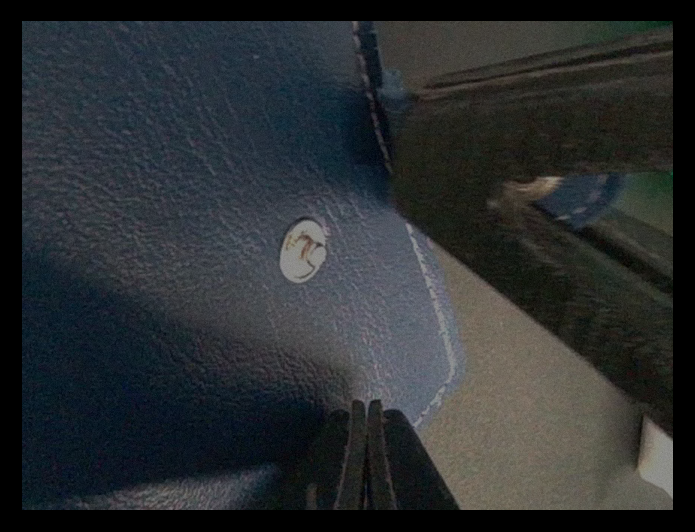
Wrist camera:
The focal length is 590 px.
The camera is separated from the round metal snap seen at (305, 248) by 8.7 centimeters.
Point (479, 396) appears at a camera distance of 15.1 centimeters.
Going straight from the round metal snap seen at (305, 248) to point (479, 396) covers 8.4 centimeters.
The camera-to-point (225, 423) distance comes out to 8.3 centimeters.
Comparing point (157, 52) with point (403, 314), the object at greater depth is point (403, 314).
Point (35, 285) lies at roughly 6.3 centimeters from the camera.
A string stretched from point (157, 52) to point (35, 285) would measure 3.0 centimeters.
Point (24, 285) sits 6.2 centimeters from the camera.
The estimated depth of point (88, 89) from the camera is 6.4 centimeters.
